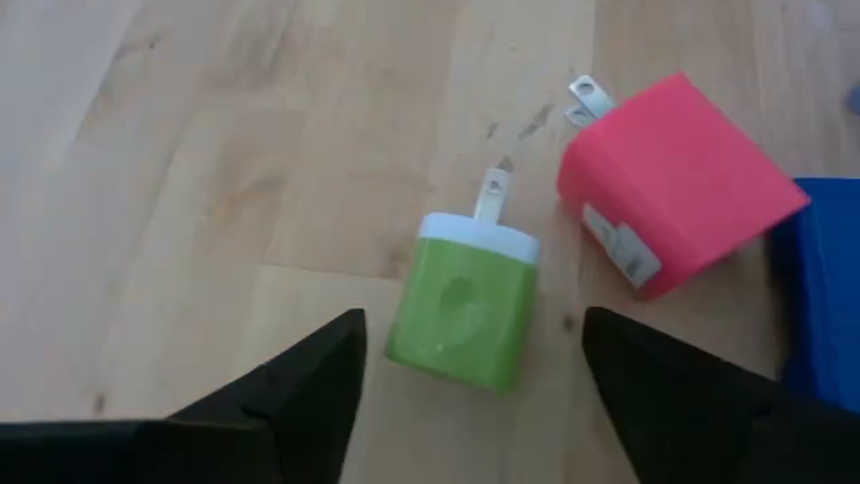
If this photo were flipped top-to-bottom, would the green charger seen at x=461, y=320 appear to the right or left of the red charger seen at x=673, y=188?
A) left
B) right
Answer: A)
If the box drawn around the red charger seen at x=673, y=188 is expanded until it covers the green charger seen at x=461, y=320 too, which vertical edge of the box stays where it was, the left or right one?
A) left
B) right
Answer: B)
Scanning the photo bottom row first and moving up, which gets encountered earlier, the green charger seen at x=461, y=320 or the red charger seen at x=673, y=188?
A) the green charger
B) the red charger
Answer: A)
